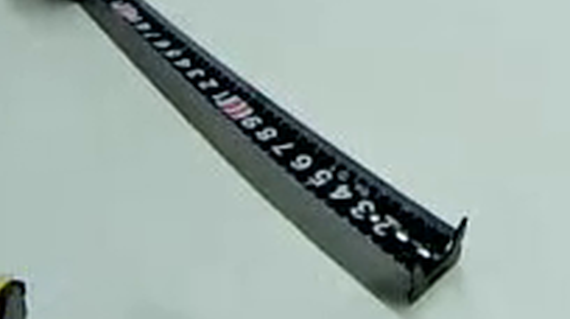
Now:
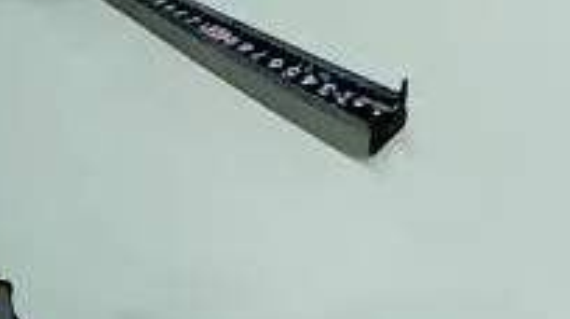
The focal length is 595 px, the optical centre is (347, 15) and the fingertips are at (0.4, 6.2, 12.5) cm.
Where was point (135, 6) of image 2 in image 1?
[145, 53]
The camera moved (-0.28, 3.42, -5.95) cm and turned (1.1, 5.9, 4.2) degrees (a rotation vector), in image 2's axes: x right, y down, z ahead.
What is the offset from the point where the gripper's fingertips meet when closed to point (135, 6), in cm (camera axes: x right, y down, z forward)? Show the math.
Same point in image 1: (145, 53)
Lens distortion: small
With the camera's turn undone = (145, 53) rotated by (-1.1, -5.9, -4.2) degrees = (78, 84)
Shift in y = 84 − 6 = 78 px
Pixels from centre = 84 − 15 = 69 px
Depth = (focal length × move down − pixels from centre × move ahead) ÷ shift = (595 × 3.42 − 69 × (-5.95)) ÷ 78 = (2034.9 − (-410.55)) ÷ 78 = 2445.45 ÷ 78 = 31.4 cm
Right of the camera ≈ -11.7 cm
Down from the camera ≈ -0.5 cm
Offset = (right, down, depth) − fingertips = (-11.7, -0.5, 31.4) − (0.4, 6.2, 12.5) = (-12.1, -6.7, 18.9) cm
If I closed now, would that point be between the fingertips? no
